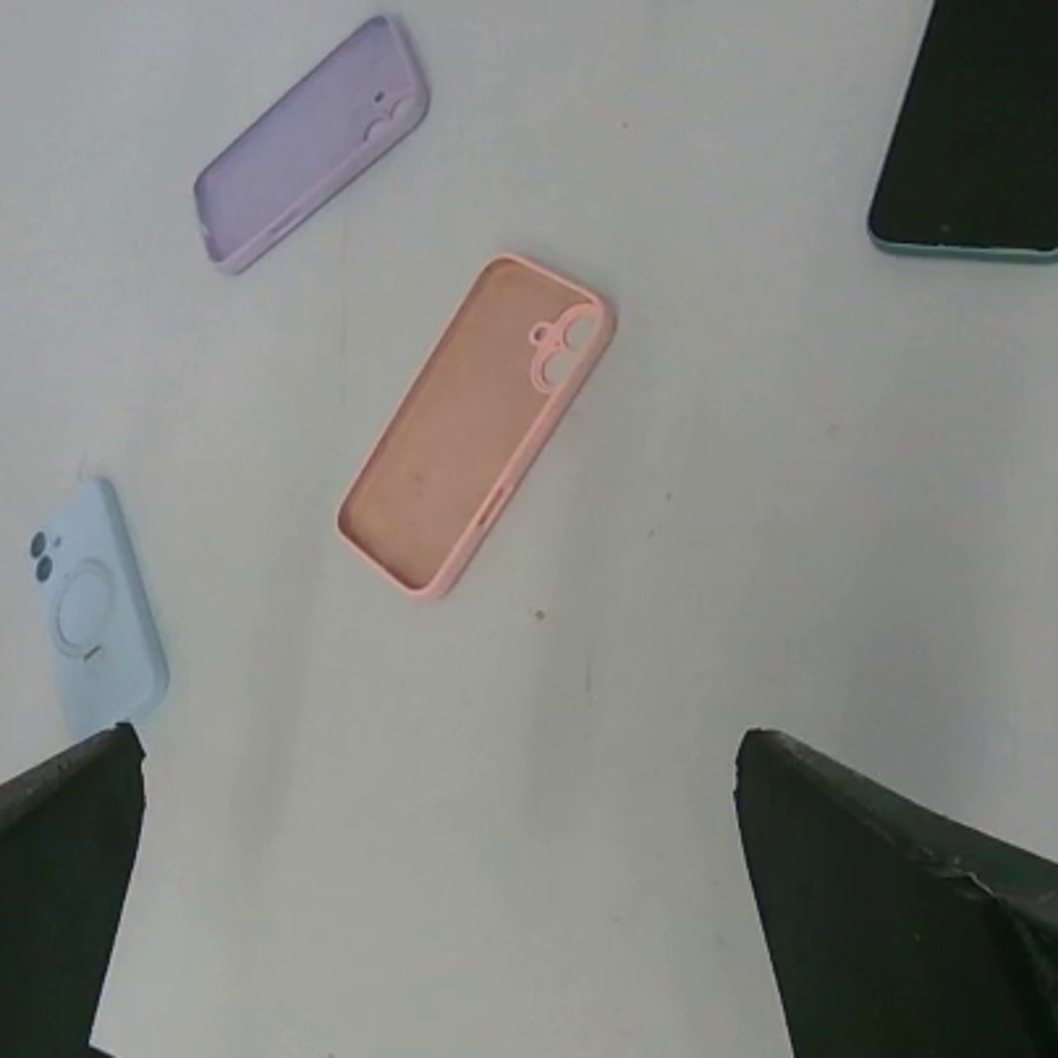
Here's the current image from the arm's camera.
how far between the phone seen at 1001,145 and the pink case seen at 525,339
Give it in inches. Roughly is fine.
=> approximately 7in
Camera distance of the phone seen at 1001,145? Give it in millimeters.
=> approximately 343mm
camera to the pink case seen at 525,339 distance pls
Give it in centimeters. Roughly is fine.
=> approximately 45cm
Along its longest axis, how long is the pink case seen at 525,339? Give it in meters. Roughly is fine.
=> approximately 0.15m
